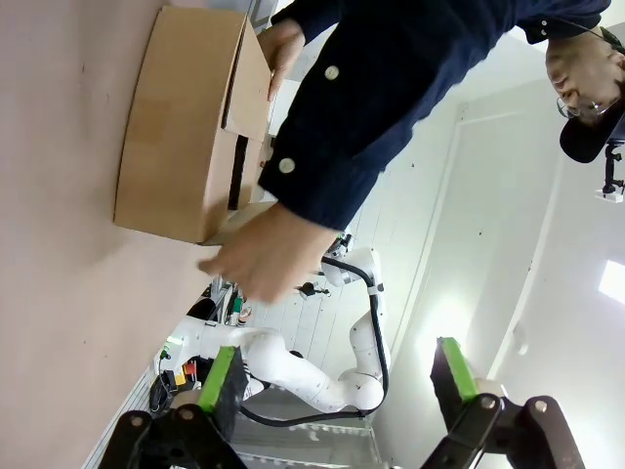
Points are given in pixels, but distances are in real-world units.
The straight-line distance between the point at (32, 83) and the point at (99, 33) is 8.3cm.
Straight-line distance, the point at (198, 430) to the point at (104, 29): 31.4cm.
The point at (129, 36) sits 27.6cm from the camera.
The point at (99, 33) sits 23.0cm from the camera.
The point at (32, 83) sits 18.2cm from the camera.
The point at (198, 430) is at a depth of 8.9cm.
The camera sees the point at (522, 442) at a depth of 8.0cm.
